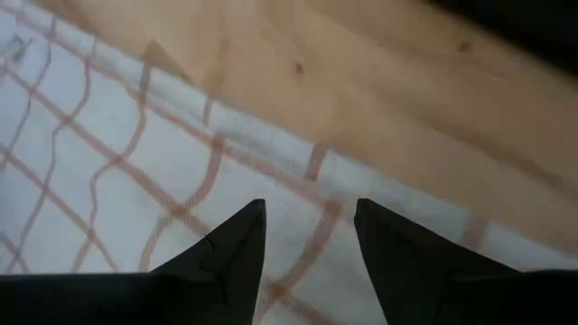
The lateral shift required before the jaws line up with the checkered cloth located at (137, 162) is 10.9 centimeters to the left.
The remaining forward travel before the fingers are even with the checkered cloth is 8.2 centimeters.
